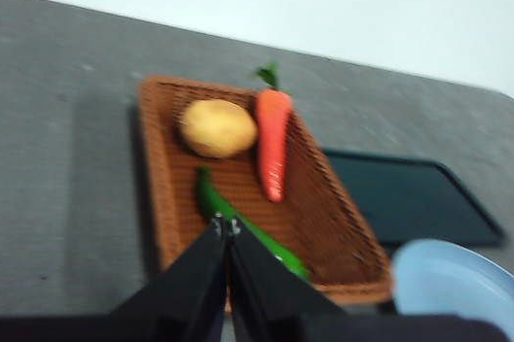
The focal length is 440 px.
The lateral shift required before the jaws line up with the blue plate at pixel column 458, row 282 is 0.247 m to the right.
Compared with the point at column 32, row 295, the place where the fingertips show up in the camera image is higher.
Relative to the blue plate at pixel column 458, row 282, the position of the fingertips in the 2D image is higher.
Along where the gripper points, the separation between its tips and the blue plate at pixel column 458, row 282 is 0.276 m.
